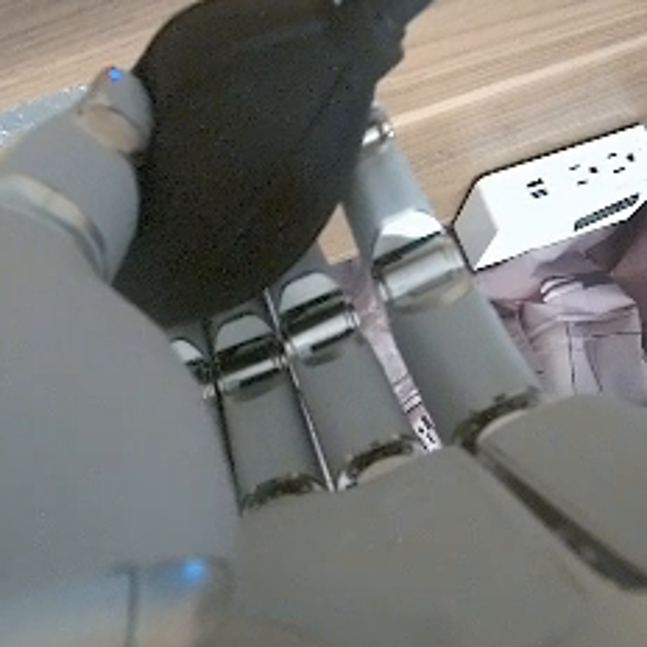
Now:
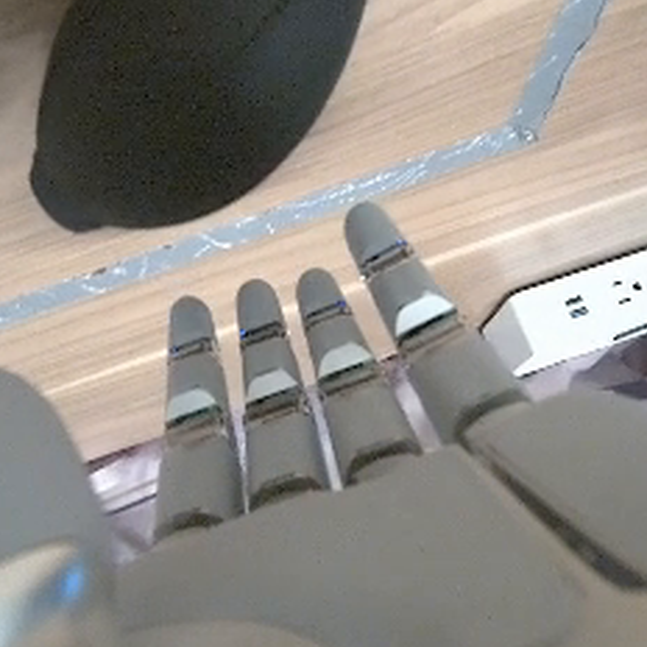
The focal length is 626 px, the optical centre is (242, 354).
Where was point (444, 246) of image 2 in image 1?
[410, 103]
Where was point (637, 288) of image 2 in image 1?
[593, 171]
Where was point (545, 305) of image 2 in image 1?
[509, 187]
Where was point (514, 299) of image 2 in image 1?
[481, 183]
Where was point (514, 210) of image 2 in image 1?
[470, 66]
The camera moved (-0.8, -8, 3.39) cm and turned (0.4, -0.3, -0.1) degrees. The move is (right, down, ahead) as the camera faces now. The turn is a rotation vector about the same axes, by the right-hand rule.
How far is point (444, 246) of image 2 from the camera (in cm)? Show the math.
Same point in image 1: (410, 103)
Lens distortion: small, but non-square pixels can throw off triangulation
Depth by eye ≈ 33.6 cm
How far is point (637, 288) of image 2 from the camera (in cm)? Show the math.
Same point in image 1: (593, 171)
Lens distortion: small, but non-square pixels can throw off triangulation
Depth by eye ≈ 43.9 cm
